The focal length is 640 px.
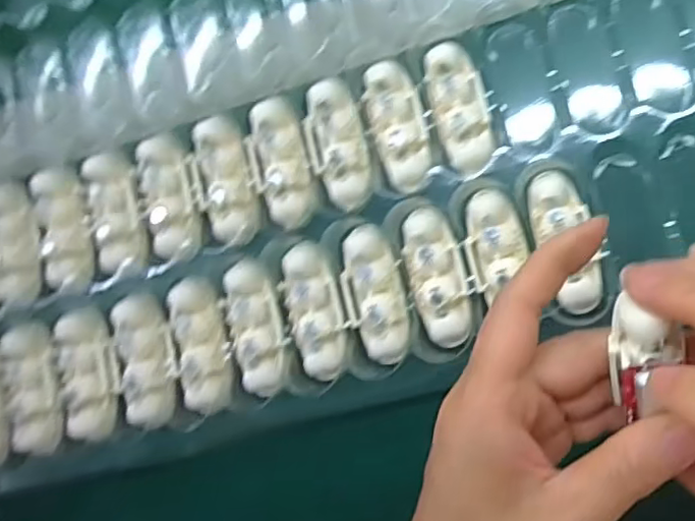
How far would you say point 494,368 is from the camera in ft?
0.660

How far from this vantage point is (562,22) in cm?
27.8

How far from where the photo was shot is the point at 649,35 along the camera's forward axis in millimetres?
263

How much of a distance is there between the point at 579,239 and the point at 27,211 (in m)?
0.289

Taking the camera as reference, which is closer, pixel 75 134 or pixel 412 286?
pixel 412 286

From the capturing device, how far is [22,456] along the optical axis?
0.364 m

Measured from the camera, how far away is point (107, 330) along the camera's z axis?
35.5cm

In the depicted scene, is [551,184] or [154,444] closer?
[551,184]

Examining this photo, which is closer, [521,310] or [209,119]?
[521,310]

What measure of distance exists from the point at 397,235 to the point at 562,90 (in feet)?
0.343

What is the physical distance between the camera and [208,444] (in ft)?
1.118

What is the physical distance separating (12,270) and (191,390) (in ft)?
0.377

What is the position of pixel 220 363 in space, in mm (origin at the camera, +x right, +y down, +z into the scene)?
(-57, 49, 334)

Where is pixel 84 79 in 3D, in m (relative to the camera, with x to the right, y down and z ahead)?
(-0.137, -0.100, 0.378)

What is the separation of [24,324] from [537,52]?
28.7cm

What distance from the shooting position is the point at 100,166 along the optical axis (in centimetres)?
35.8

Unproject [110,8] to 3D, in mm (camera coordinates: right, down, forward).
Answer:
(-124, -138, 372)

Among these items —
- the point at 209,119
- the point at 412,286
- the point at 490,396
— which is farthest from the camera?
the point at 209,119

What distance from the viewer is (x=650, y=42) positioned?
263 millimetres

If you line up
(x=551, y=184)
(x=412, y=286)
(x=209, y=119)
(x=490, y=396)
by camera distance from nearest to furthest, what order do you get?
(x=490, y=396) → (x=551, y=184) → (x=412, y=286) → (x=209, y=119)

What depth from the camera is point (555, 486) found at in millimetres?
194

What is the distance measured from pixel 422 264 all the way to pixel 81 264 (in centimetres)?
17.5

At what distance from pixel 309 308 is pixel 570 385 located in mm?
140
